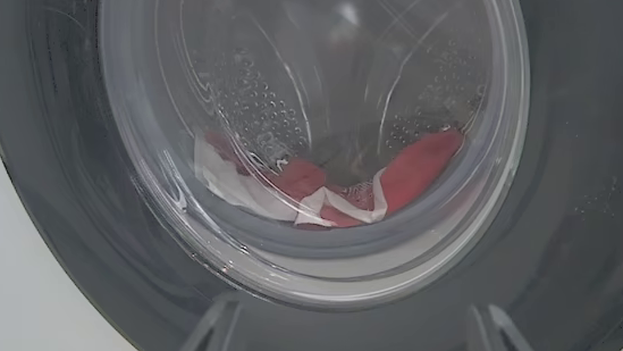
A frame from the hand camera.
Give the depth of point 263,169 relative to the camera. (Unit: centimetres) Digits only. 50.8
Measure the straight-line distance from point 550,269 to point 294,6. (Unit: centimetres) Digits only. 28.1
For point 135,94 and point 550,269, which is farther from the camera? point 135,94
Point 394,231 is how far from the camera, in centimetres? Digits only. 46.5
From this vantage point, how far off is point 294,6, in centimetres? Digits only. 45.3
Report the point-to-point distance between point 225,50 and point 135,94. (Unit: centimetres) Digits only. 7.9
Distance of point 225,50 from the lens, in centimetres? Digits only. 47.3
